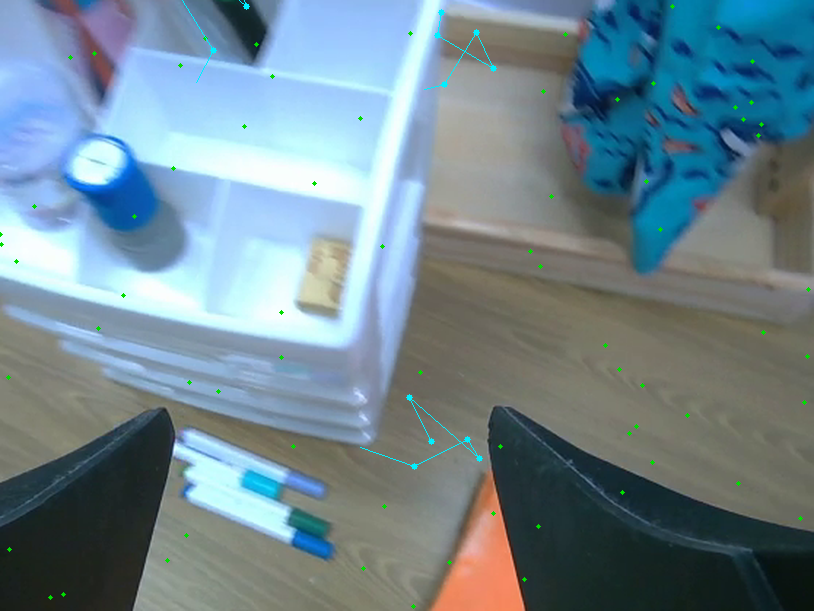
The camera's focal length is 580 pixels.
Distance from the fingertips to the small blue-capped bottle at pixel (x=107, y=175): 15 centimetres.
